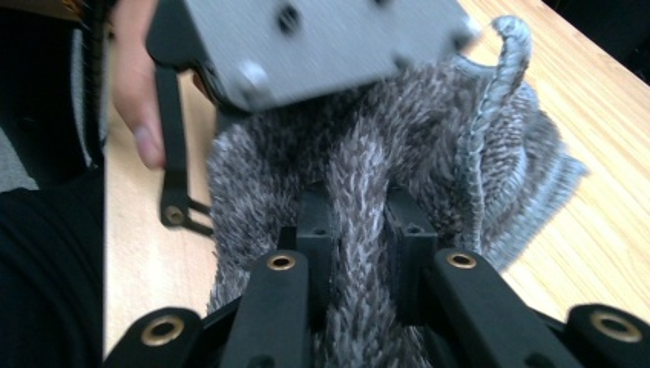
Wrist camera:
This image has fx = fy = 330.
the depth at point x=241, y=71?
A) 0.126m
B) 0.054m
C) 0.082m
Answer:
C)
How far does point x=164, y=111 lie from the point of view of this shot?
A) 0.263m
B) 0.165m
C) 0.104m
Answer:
C)
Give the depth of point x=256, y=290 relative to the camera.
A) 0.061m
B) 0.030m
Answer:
A)
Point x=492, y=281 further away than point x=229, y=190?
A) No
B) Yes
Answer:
A)
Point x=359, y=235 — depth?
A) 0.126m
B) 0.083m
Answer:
B)
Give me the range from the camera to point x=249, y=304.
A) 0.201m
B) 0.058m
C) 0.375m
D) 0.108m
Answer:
B)
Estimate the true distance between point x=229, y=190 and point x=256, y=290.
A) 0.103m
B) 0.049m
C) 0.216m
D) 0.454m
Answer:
B)
